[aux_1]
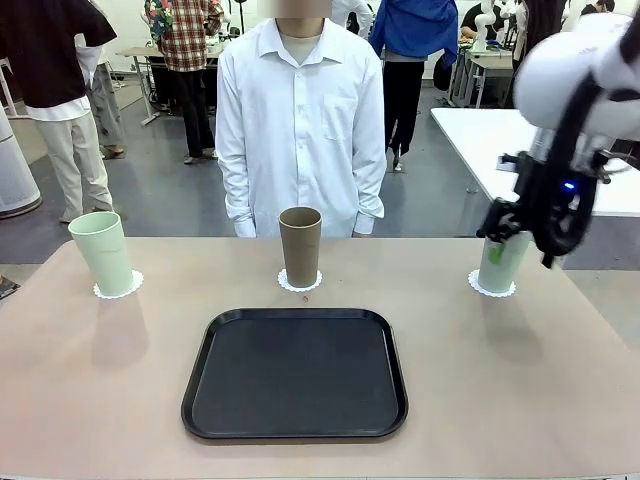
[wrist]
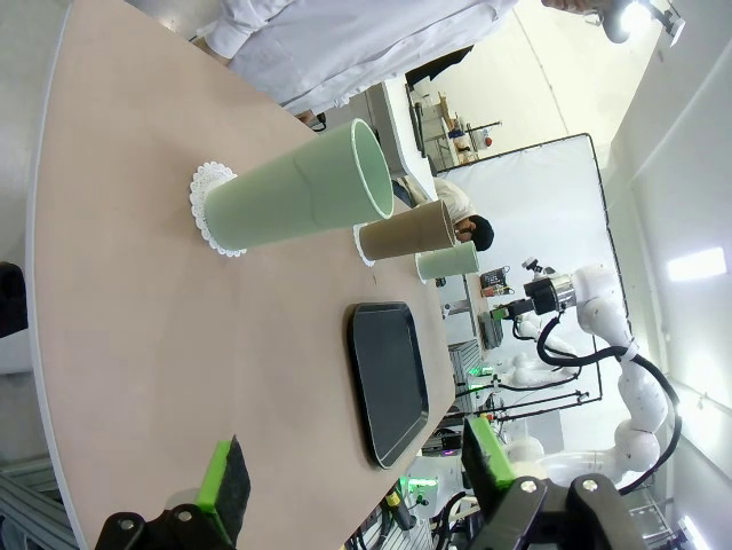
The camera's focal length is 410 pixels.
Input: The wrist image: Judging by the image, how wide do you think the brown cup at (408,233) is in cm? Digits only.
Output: 7
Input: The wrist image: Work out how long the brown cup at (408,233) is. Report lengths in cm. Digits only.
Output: 16
